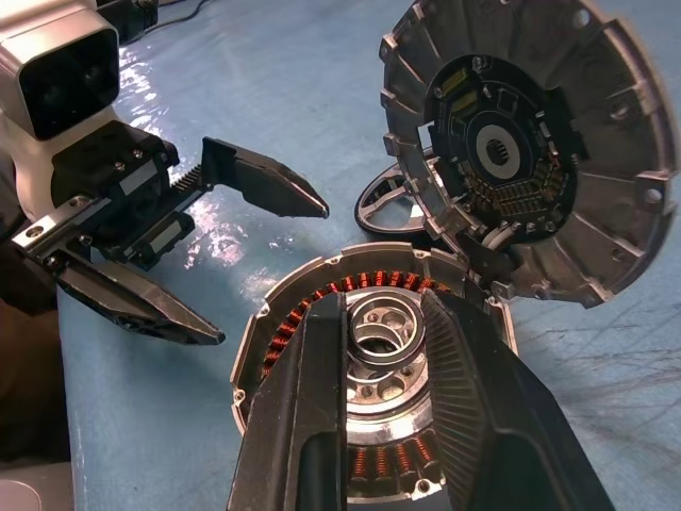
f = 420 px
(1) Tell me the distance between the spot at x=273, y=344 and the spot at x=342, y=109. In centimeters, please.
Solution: Roughly 23 centimeters.
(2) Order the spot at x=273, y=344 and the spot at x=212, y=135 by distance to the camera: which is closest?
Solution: The spot at x=273, y=344.
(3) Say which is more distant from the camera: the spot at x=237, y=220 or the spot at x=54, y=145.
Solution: The spot at x=237, y=220.
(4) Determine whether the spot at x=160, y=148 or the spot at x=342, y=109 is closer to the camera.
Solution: The spot at x=160, y=148.
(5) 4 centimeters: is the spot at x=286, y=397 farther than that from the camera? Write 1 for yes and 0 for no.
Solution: 1
